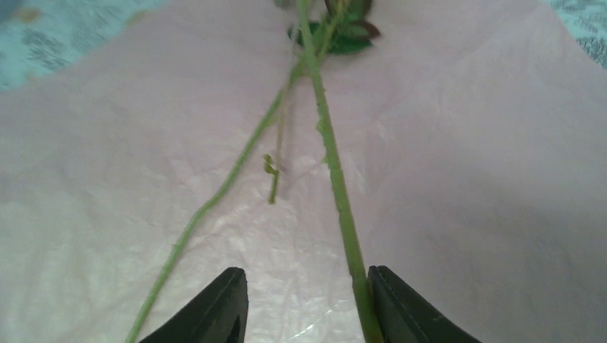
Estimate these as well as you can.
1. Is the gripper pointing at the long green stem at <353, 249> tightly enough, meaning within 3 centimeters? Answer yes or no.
no
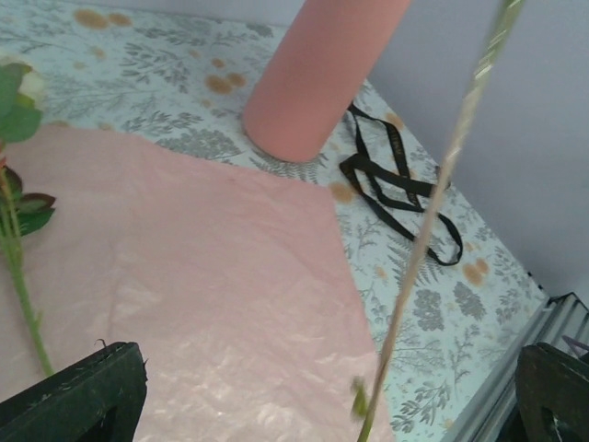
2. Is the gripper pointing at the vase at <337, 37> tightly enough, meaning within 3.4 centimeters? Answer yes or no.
no
